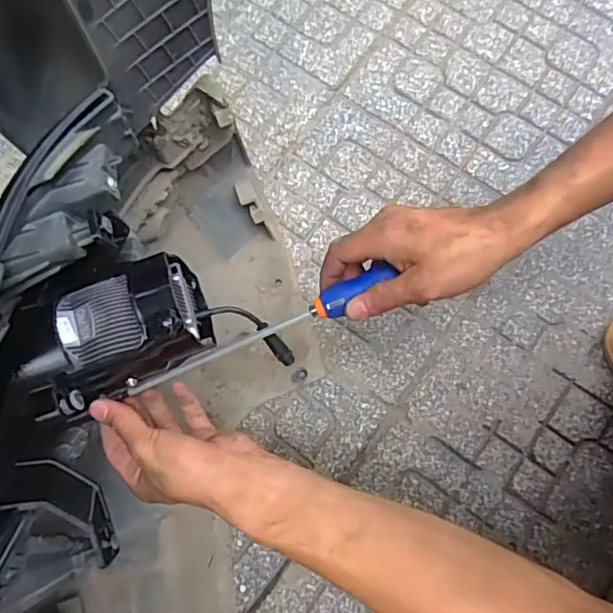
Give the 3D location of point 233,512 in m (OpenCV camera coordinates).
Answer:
(-0.052, 0.146, 0.374)

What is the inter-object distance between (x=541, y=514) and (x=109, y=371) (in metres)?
0.479

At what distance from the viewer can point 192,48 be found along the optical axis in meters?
0.387

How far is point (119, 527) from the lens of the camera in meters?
0.588

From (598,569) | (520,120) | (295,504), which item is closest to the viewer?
(295,504)

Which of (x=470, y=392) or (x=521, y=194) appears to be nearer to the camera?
(x=521, y=194)

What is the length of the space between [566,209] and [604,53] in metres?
0.468

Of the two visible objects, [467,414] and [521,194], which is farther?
[467,414]

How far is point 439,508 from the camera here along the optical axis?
582 millimetres

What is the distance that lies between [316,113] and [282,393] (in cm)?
37.4

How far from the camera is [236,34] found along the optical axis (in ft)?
2.507

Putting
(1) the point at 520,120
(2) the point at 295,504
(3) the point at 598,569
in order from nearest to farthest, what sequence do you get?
(2) the point at 295,504 < (3) the point at 598,569 < (1) the point at 520,120

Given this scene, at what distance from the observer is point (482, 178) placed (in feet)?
2.242

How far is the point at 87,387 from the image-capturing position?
418 mm

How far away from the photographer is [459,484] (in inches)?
23.17

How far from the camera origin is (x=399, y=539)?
33.9 cm

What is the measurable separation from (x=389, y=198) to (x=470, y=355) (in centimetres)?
22.5

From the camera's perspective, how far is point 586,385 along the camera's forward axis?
60.7 centimetres

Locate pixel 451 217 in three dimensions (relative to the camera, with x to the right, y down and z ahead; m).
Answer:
(0.111, -0.067, 0.404)

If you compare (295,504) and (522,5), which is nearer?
(295,504)

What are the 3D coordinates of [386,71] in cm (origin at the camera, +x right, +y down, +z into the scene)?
(10.9, -31.3, 73.5)

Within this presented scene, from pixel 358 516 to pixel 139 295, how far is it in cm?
22.7

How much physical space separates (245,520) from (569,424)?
415 mm
